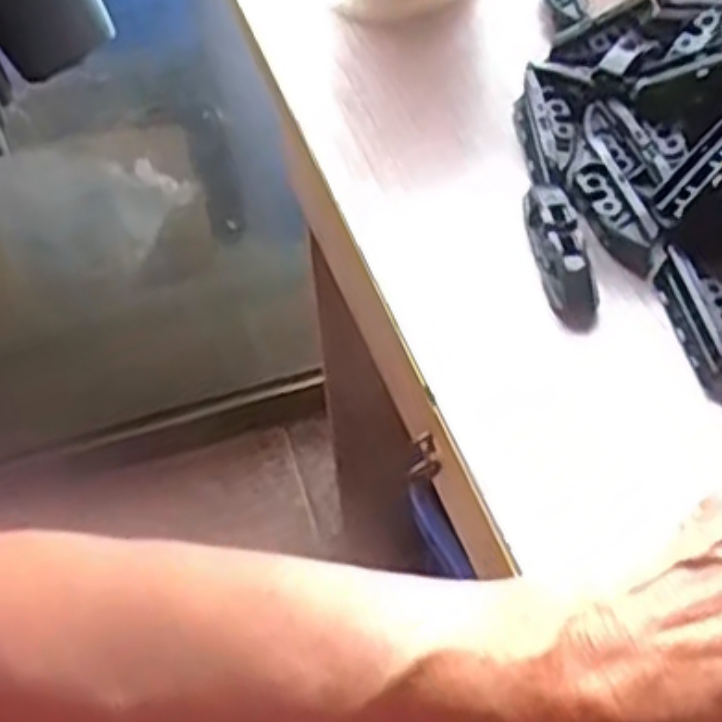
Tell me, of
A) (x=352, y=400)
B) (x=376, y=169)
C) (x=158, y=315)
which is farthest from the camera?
(x=158, y=315)

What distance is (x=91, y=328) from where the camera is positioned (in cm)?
143.0

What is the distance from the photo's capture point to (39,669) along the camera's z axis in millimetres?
324

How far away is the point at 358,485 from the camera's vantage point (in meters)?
1.013

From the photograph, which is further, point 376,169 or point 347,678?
point 376,169

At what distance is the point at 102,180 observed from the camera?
4.209 ft

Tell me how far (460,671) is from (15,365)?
1.222 meters

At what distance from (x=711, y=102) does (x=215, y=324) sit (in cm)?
101.9

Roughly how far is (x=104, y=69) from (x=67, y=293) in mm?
350

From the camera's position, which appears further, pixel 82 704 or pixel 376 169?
pixel 376 169

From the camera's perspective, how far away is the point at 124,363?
1.461m

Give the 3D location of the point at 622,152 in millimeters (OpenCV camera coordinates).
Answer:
(121, -96, 491)

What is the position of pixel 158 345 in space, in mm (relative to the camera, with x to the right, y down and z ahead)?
(-273, -22, 1449)

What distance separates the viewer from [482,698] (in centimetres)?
32.5

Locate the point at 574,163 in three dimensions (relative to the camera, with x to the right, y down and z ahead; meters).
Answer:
(0.099, -0.092, 0.494)

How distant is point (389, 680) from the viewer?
0.329m

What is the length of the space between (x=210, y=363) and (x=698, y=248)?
1067 mm

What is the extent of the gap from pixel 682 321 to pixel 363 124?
0.665 feet

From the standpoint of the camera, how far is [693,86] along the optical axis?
0.487 metres

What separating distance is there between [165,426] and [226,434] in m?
0.076

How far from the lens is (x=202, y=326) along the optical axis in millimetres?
1435

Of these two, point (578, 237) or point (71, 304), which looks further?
point (71, 304)

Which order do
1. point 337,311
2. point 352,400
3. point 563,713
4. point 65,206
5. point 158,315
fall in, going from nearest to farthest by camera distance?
point 563,713 < point 337,311 < point 352,400 < point 65,206 < point 158,315
